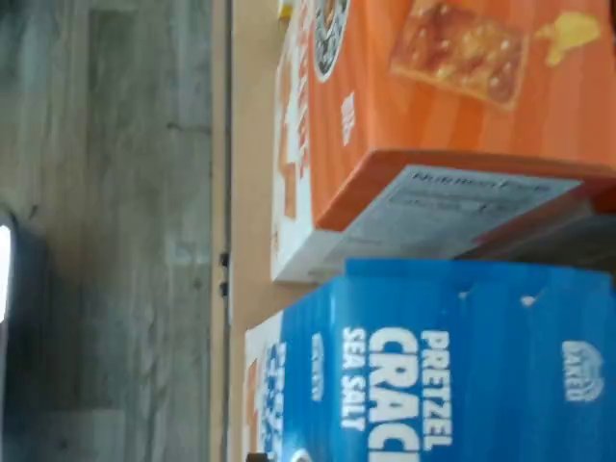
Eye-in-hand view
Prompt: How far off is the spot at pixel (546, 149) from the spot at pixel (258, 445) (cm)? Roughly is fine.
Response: around 16 centimetres

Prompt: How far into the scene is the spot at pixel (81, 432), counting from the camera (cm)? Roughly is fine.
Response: around 95 centimetres

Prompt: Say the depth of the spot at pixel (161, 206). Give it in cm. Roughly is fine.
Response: around 106 centimetres

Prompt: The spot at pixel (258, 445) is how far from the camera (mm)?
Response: around 234 millimetres

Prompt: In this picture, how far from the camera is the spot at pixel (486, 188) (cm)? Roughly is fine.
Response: around 16 centimetres

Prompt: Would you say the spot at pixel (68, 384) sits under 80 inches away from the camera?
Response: yes

